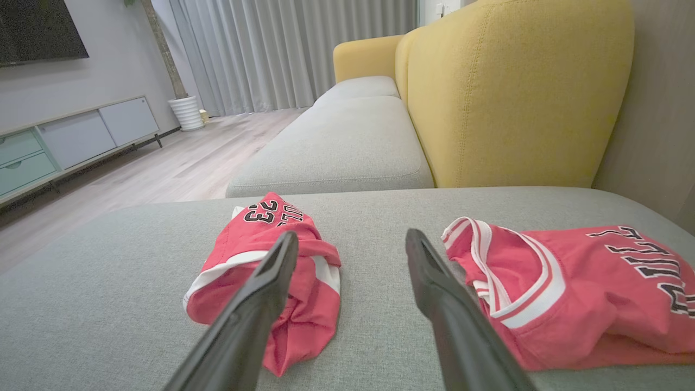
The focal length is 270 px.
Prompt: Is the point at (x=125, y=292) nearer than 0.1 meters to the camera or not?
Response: no

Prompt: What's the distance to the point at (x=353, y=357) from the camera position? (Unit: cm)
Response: roughly 23.0 centimeters

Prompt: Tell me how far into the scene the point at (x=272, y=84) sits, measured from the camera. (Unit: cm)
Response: roughly 363.4 centimeters

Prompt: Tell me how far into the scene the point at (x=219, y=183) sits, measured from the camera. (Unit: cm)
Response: roughly 164.5 centimeters

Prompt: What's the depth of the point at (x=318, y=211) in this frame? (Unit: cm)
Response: roughly 44.4 centimeters

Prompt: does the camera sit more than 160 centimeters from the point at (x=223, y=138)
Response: yes

